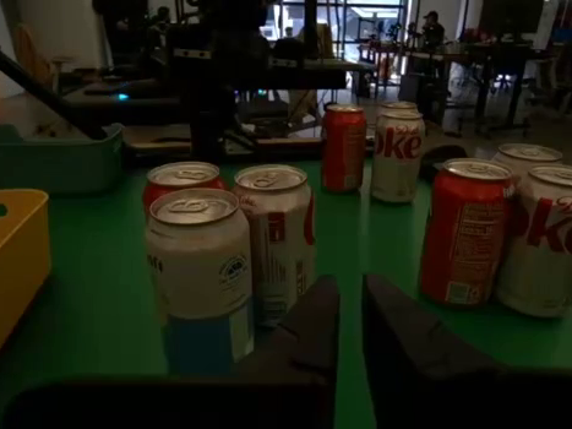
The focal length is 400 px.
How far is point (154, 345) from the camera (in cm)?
32.0
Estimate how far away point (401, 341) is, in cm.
6.8
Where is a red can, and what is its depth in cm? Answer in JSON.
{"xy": [473, 184], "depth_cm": 31.2}
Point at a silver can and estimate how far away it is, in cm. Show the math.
Position in the image: (399, 126)
Edge pixels: (393, 201), (402, 112)
Size in the image = √((402 − 393)² + (201 − 112)²) = 89 px
True size ≈ 12.2 cm
Distance = focal length × true size / size in the image = 400 × 12.2 / 89 = 54.8 cm
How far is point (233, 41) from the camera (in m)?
0.537
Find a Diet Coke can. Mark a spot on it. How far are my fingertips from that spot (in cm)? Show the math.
Where the fingertips would meet: at (336, 290), depth ≈ 10.9 cm
Diet Coke can: at (562, 202), depth ≈ 30.3 cm
Forward = object depth − fingertip depth = 30.3 − 10.9 = 19.4 cm
Right of the fingertips ≈ 19.3 cm
Down from the fingertips ≈ -3.4 cm
Straight-line distance = √(forward² + right² + down²) = √(19.4² + 19.3² + (-3.4)²) = 27.6 cm
